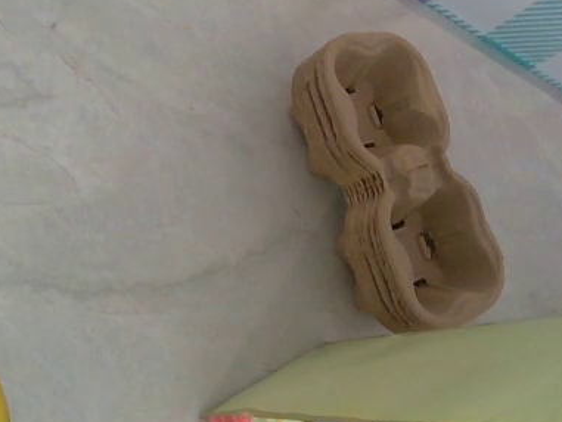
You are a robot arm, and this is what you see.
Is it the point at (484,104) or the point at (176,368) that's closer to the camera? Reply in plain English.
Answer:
The point at (176,368) is the nearer one.
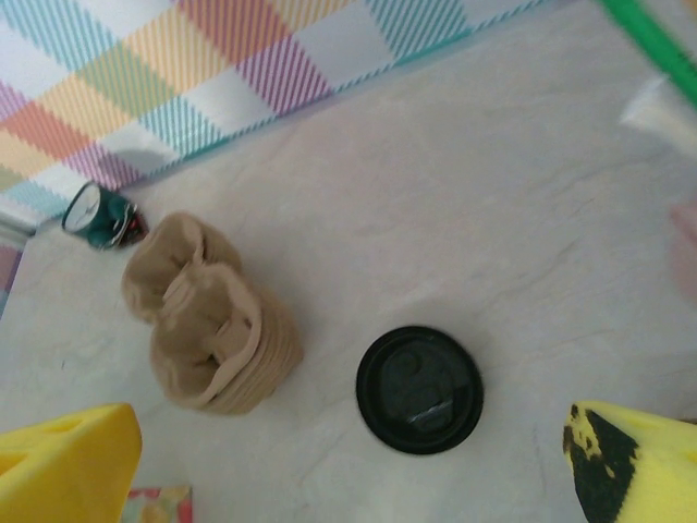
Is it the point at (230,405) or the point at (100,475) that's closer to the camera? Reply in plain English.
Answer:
The point at (100,475) is the nearer one.
